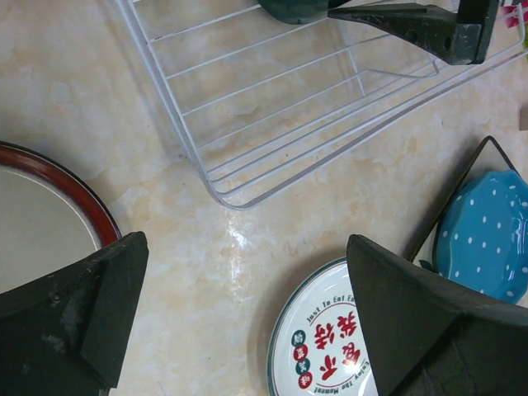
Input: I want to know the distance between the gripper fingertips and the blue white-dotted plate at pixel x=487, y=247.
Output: Approximately 440mm
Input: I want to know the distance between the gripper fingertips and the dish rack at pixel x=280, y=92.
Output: Approximately 234mm
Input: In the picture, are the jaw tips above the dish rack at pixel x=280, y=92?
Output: No
